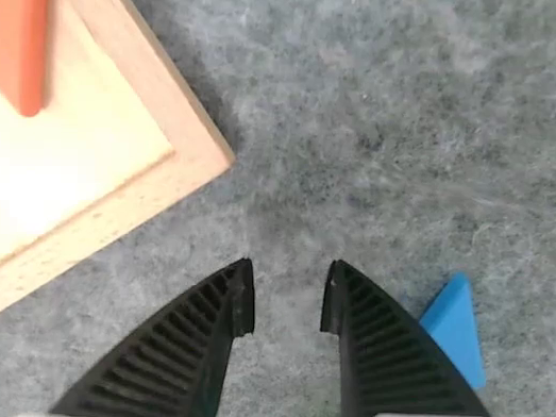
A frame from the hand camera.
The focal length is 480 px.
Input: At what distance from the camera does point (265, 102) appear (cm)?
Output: About 12.3 cm from the camera.
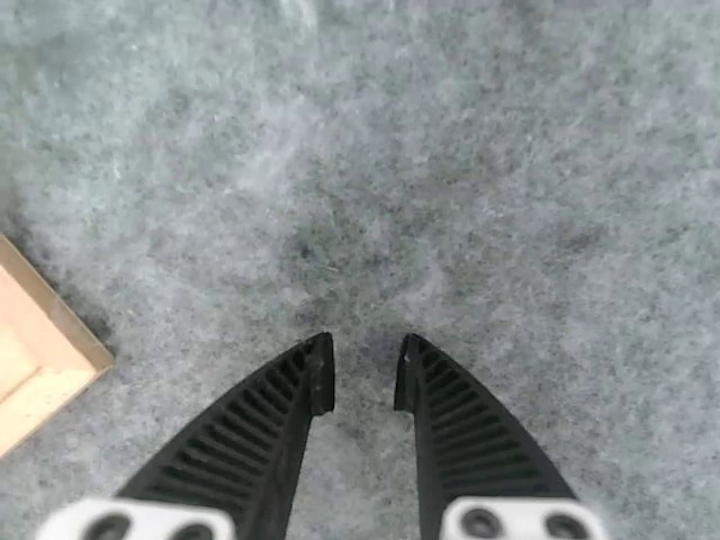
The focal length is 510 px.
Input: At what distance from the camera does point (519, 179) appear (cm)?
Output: About 12.4 cm from the camera.
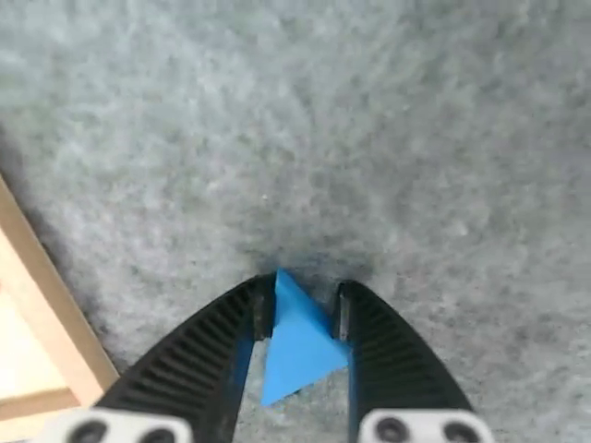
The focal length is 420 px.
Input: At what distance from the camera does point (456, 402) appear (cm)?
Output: About 8.0 cm from the camera.
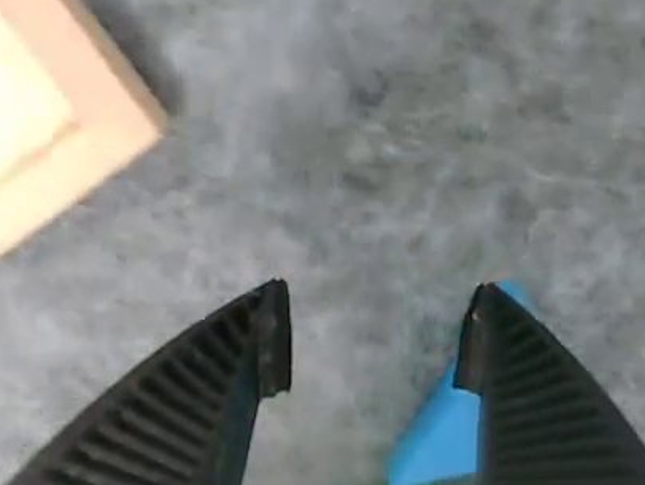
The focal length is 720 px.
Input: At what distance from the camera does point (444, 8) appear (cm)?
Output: About 12.1 cm from the camera.
